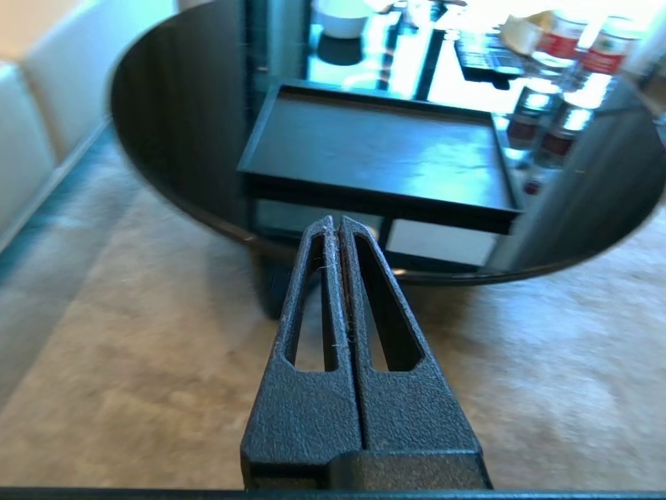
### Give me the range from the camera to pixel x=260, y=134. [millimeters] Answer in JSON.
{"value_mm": 647}

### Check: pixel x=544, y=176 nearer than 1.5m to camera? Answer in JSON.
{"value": true}

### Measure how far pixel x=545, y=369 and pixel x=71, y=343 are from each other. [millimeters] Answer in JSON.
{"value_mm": 969}

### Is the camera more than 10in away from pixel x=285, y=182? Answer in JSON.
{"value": true}

